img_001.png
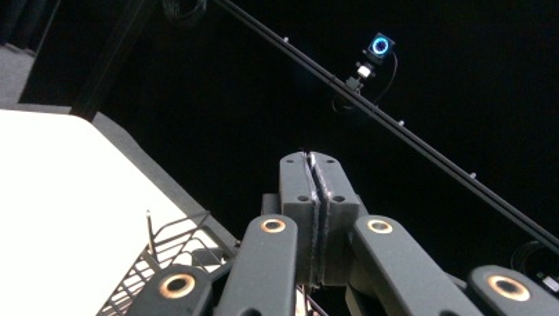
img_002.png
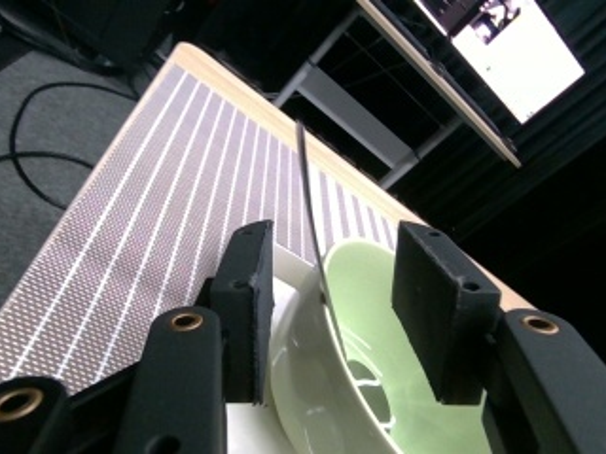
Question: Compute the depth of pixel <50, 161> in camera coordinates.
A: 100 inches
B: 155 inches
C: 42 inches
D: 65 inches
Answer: C

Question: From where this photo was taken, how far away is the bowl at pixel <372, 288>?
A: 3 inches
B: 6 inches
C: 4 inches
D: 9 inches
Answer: D

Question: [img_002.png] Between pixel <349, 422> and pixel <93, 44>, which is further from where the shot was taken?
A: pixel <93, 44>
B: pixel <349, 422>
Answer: A

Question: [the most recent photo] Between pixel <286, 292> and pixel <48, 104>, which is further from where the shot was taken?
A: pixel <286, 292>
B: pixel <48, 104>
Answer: B

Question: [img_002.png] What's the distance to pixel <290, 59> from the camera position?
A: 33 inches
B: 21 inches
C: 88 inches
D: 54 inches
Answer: C

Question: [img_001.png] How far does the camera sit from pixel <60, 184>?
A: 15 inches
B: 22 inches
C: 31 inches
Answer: A

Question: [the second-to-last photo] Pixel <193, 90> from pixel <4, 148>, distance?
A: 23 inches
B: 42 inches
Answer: B

